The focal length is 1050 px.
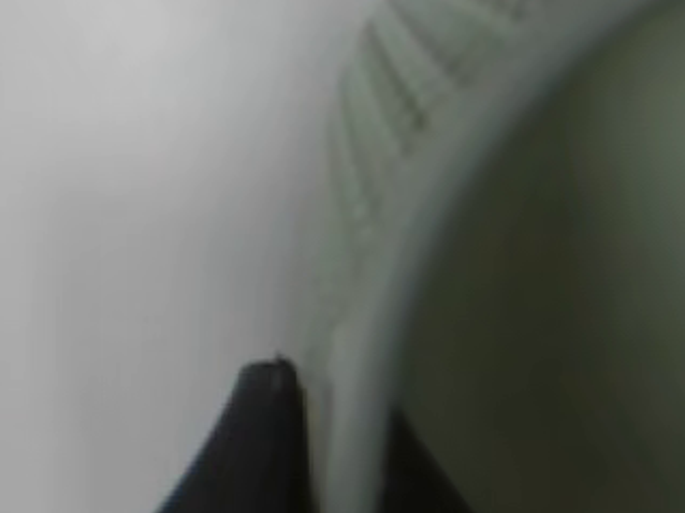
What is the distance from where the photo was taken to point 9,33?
22.1cm

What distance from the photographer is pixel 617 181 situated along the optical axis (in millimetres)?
181

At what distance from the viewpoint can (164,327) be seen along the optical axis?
0.23 meters

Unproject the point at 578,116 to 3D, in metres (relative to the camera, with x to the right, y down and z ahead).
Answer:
(0.039, -0.023, 0.176)

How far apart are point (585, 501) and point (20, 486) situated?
0.13m

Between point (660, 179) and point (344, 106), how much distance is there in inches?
2.65

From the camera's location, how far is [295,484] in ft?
0.33

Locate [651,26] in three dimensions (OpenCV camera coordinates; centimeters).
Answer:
(5.0, -3.8, 17.3)

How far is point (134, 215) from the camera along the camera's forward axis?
0.753 feet

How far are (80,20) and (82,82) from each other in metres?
0.01

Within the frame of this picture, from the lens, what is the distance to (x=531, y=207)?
0.18 meters

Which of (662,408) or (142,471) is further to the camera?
(142,471)

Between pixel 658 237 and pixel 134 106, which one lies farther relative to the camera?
pixel 134 106

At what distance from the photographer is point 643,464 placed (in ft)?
0.63

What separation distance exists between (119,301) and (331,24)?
0.253 ft

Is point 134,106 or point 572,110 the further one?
point 134,106

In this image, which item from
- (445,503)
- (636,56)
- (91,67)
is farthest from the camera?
(91,67)

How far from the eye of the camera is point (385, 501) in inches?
3.56

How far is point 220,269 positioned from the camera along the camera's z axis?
0.23 metres

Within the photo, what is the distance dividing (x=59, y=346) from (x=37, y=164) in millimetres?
41

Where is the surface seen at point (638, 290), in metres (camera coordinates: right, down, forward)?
(0.052, 0.006, 0.189)

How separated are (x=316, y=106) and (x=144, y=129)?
0.04m

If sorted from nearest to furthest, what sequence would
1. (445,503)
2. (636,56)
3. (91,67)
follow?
(445,503)
(636,56)
(91,67)
